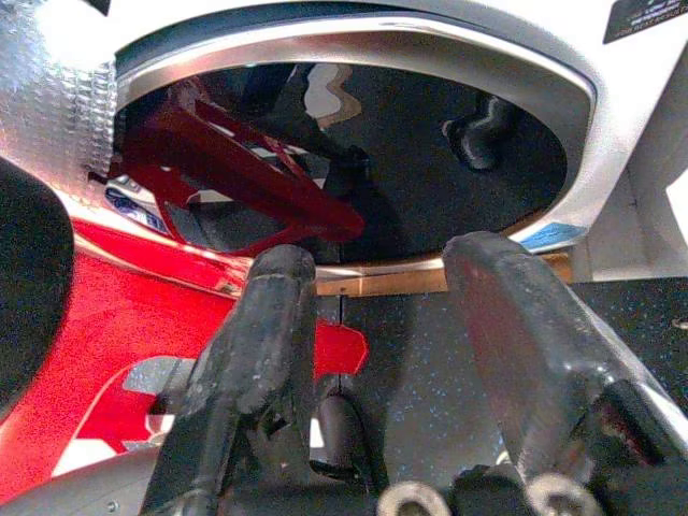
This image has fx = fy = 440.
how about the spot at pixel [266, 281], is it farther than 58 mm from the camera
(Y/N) Y
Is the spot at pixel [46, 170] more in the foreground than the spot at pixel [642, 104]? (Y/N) N
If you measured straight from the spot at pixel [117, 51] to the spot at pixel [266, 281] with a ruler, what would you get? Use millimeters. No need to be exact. ~242 mm
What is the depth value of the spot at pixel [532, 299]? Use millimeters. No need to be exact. ~66 mm
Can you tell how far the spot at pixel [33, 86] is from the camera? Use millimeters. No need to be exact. ~260 mm
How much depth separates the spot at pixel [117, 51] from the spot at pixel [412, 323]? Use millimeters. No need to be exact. ~392 mm
